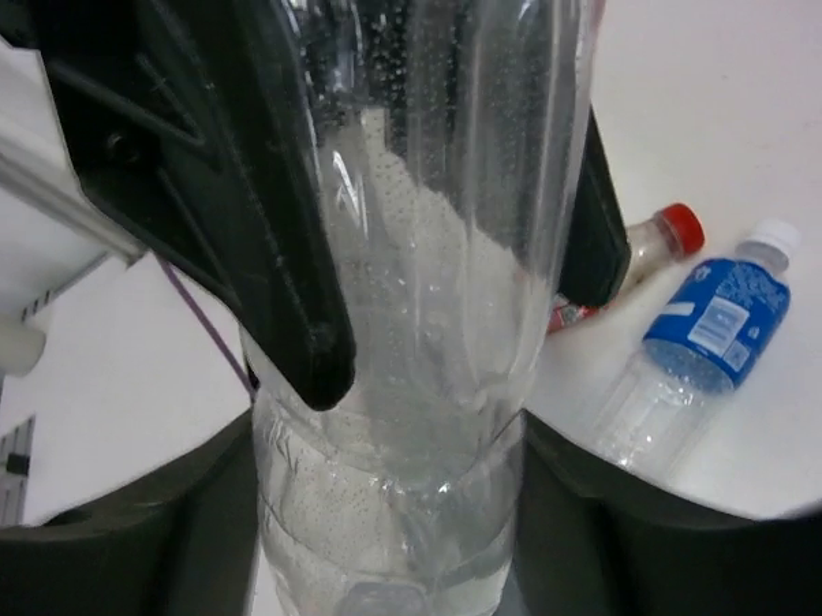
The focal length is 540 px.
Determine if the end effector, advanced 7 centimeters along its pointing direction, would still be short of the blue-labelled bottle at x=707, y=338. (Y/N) Y
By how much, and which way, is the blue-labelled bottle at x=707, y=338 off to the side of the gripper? right by 19.3 centimeters
